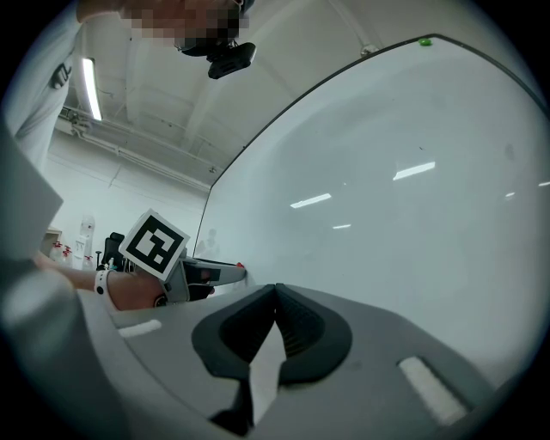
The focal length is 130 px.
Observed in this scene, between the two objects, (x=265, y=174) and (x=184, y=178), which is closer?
(x=265, y=174)

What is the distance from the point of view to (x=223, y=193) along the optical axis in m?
0.51

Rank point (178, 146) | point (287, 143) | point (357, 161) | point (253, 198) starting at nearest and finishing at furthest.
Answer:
point (357, 161) < point (287, 143) < point (253, 198) < point (178, 146)

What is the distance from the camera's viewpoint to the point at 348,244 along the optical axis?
120mm

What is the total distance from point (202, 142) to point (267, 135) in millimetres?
3241

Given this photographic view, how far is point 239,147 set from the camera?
2.81 m

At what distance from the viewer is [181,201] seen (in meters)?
2.77

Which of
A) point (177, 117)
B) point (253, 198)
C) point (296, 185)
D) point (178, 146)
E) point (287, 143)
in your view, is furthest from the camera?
point (178, 146)

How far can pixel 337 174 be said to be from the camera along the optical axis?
0.15m

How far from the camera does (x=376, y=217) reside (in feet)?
0.34

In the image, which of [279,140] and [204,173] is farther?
[204,173]

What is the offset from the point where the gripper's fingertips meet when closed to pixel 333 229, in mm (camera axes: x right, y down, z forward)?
(71, -42, 30)

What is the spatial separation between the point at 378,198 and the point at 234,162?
0.57 metres

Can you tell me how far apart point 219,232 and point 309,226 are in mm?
349

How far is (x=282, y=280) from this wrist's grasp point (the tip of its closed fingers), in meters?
0.07

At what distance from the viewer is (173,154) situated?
237.2 cm

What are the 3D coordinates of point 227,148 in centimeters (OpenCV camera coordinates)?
(-115.6, -171.7, 281.7)

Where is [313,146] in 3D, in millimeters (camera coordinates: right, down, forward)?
(63, -119, 193)

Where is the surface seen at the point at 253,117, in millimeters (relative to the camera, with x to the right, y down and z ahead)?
(-417, -1940, 2085)

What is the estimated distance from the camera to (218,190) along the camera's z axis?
1.995ft

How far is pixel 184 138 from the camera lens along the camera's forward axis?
2.41m

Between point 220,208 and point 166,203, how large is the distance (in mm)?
3110

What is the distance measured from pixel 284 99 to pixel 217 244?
2.50 metres

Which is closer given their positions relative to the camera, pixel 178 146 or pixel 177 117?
pixel 177 117

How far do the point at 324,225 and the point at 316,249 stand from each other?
30 mm

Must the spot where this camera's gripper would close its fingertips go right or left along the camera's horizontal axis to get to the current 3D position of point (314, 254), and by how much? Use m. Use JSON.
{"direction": "right", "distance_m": 0.054}

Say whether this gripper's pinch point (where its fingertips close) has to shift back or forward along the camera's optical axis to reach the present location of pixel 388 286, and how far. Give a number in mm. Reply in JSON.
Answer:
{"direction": "back", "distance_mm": 25}
